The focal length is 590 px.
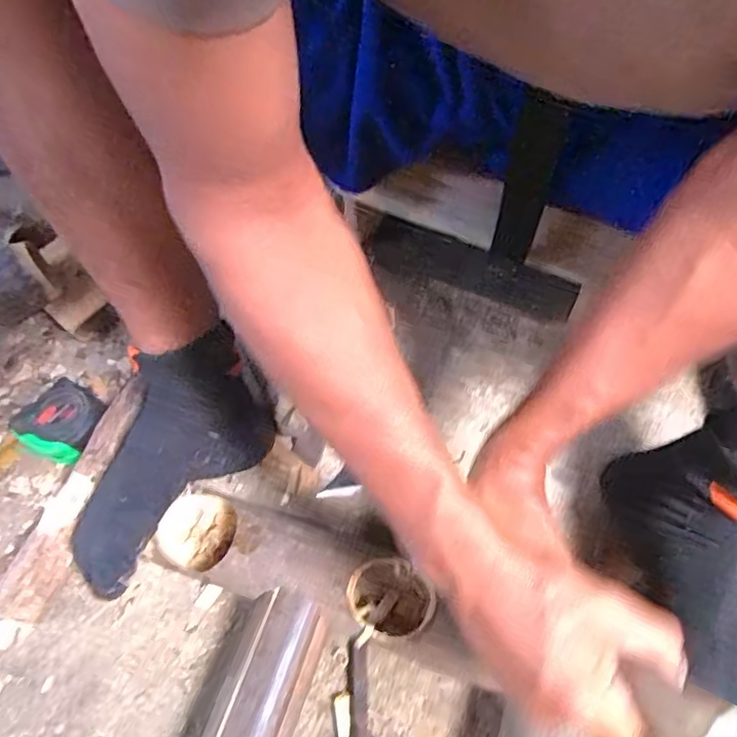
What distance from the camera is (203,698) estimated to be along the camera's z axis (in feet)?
1.531

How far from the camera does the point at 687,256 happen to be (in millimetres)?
322

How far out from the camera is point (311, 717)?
1.492 ft

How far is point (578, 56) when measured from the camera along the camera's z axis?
10.32 inches

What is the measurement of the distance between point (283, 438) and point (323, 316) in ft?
0.953

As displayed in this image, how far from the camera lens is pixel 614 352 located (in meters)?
0.347

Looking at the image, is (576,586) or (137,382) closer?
(576,586)

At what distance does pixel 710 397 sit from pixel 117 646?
579mm

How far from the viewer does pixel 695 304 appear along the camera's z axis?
1.061 feet

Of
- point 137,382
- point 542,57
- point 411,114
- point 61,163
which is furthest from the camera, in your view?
point 137,382

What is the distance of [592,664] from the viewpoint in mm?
278

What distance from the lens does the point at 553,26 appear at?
24.7 cm

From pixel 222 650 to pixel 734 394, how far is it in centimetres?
50.4

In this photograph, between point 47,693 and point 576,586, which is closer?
point 576,586

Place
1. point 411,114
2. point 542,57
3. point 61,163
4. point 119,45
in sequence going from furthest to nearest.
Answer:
point 411,114, point 61,163, point 542,57, point 119,45

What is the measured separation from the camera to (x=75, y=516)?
49.6cm

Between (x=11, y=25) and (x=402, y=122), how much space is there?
0.806 feet

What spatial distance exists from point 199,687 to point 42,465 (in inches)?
10.66

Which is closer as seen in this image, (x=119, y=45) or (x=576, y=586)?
(x=119, y=45)

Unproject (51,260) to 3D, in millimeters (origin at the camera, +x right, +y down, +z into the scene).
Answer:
(-338, -112, 637)

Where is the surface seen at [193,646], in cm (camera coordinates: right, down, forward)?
(-15.2, 24.3, 48.7)

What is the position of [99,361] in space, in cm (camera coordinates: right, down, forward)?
(-29.3, -0.5, 63.8)

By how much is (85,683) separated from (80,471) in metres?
0.182
